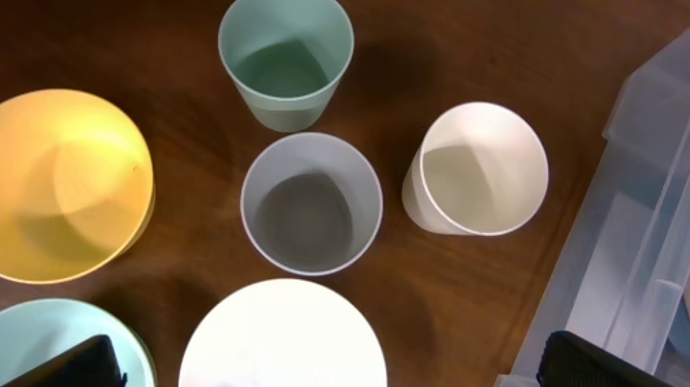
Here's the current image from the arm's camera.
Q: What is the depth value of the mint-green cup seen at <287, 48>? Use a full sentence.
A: The mint-green cup seen at <287, 48> lies at roughly 31.5 cm from the camera.
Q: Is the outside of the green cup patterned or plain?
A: It is plain, with no printed pattern.
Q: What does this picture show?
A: Several plain coloured cups and round dishes sit on a dark brown wooden surface beside a clear plastic container, with dark gripper tips at the bottom edge.
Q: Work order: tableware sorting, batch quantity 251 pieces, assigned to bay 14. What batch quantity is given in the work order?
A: The batch quantity is 251 pieces.
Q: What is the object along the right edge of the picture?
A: It is a clear plastic container.
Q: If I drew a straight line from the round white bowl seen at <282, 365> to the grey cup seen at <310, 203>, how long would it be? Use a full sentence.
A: The grey cup seen at <310, 203> lies at a distance from the round white bowl seen at <282, 365> of about 11.2 cm.
